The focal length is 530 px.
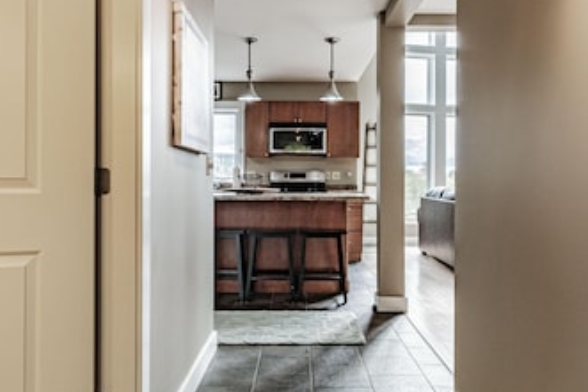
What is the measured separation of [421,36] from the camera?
878 cm

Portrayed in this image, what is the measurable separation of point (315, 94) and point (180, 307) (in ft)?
19.8

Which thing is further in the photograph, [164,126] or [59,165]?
[164,126]

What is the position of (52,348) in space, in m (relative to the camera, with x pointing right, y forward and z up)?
(-0.73, 1.63, -0.46)

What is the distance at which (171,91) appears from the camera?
215 cm

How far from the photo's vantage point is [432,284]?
522 centimetres

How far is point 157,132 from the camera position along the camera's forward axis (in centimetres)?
195

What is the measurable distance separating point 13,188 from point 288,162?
6.52m

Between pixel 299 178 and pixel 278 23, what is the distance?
11.2 feet

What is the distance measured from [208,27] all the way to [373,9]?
171 cm

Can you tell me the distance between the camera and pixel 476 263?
1997mm

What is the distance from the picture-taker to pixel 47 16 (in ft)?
5.31

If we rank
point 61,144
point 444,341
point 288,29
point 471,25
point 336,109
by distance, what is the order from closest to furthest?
point 61,144 < point 471,25 < point 444,341 < point 288,29 < point 336,109

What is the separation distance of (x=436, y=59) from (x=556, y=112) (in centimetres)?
790

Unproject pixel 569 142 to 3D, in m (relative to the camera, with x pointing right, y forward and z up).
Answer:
(0.69, 1.31, 0.13)

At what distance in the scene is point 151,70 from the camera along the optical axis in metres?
1.86

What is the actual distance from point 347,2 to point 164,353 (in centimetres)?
309

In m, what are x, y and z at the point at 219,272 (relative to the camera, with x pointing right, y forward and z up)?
(-0.67, 4.78, -0.68)

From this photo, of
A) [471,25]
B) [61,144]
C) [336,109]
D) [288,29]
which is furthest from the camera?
[336,109]

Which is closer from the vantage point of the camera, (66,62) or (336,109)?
(66,62)

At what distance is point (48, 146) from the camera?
1.62m

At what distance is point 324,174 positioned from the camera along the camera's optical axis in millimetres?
8054

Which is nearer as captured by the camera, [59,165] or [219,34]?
[59,165]
